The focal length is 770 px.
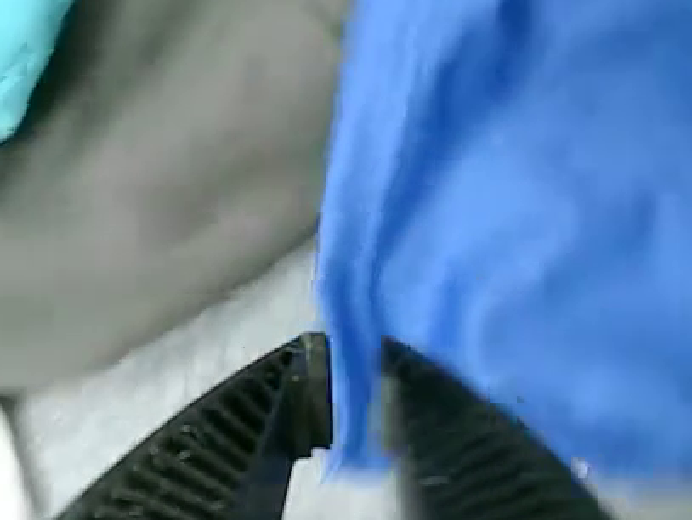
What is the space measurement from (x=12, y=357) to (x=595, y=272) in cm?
16.2

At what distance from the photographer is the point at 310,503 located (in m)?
0.23

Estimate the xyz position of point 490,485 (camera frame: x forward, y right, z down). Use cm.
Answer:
(9.2, 1.7, 2.7)

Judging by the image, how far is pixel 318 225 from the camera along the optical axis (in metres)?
0.21

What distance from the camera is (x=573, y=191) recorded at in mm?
193

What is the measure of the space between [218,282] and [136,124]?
1.93 inches

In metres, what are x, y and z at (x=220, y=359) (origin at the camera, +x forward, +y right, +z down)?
(0.222, -0.036, 0.028)

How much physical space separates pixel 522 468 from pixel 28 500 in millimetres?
184

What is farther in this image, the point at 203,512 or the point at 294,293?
the point at 294,293

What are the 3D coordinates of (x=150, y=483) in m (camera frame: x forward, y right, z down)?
(0.093, -0.023, 0.026)

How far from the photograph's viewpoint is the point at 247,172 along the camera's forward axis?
0.21 meters

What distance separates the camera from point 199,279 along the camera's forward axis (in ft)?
0.71

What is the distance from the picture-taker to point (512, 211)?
194 millimetres

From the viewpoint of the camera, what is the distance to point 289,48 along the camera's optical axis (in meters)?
0.20

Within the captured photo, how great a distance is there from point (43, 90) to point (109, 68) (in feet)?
0.07

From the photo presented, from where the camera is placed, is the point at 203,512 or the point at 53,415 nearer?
the point at 203,512

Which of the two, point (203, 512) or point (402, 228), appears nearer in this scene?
point (203, 512)

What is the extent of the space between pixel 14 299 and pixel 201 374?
0.06m

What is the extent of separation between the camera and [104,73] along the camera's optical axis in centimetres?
21.3

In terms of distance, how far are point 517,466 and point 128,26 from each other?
0.17m

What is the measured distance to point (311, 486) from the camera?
22.7 centimetres
